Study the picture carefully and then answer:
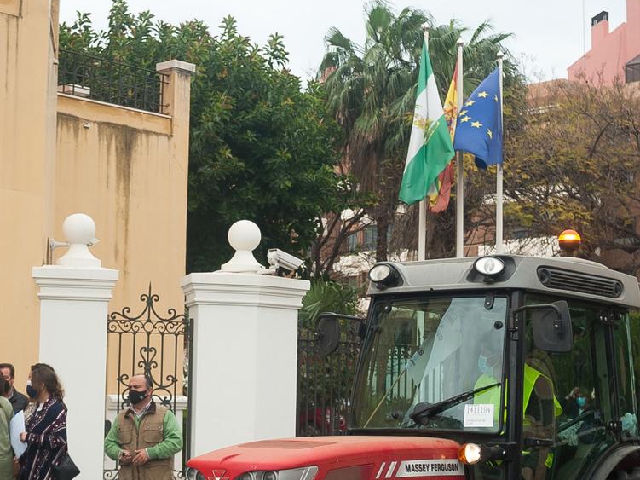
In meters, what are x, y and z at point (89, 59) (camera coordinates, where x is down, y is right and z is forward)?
(-3.69, -4.71, 25.33)

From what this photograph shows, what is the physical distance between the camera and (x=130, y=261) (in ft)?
72.9

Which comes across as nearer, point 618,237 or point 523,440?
point 523,440

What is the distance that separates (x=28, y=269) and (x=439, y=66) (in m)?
20.6

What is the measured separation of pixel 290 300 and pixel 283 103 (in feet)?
57.4

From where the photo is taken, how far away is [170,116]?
2301cm

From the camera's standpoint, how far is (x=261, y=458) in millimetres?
5692

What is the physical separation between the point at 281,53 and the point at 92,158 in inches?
434

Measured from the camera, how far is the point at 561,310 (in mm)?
6260

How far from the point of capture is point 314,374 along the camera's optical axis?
14.4 metres

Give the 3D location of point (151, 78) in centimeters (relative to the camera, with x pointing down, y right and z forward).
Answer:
(-312, -327, 2403)

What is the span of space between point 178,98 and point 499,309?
17.2 m

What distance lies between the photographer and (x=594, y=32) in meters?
67.0

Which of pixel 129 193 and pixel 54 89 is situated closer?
pixel 54 89

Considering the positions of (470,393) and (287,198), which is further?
(287,198)

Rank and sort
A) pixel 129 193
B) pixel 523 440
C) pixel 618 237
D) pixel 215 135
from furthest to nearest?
pixel 618 237, pixel 215 135, pixel 129 193, pixel 523 440

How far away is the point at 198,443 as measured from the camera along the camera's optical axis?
1298 cm

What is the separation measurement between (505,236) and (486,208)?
2.74 meters

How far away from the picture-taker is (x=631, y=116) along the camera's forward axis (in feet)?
114

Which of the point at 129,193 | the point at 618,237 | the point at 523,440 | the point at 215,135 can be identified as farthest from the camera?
the point at 618,237

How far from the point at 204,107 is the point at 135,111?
7.62 meters

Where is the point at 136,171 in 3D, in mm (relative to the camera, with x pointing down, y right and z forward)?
(-1228, -3313, 22351)

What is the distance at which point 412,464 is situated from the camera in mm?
5959
